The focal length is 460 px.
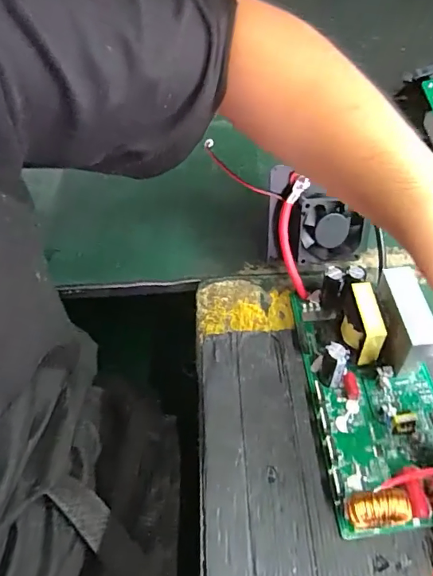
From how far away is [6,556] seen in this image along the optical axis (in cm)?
34.9

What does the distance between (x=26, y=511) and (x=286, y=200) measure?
298mm

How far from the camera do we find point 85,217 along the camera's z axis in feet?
1.566

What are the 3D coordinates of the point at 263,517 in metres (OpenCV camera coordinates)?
(0.035, 0.146, 0.322)

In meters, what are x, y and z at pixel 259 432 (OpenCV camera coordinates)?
(0.035, 0.101, 0.352)

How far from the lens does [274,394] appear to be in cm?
36.5

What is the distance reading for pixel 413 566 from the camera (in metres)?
0.299

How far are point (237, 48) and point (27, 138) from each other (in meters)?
0.137

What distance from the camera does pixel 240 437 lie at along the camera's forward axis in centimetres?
35.2

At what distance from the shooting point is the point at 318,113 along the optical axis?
0.252m

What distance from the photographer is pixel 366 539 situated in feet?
1.013

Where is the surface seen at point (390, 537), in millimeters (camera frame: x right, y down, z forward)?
(115, 156, 308)

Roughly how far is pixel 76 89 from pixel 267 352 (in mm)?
250

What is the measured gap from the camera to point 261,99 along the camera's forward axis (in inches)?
10.91

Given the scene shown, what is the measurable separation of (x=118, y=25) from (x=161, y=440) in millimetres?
371

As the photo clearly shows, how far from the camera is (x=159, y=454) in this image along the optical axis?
46.1cm

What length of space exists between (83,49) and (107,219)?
286 mm
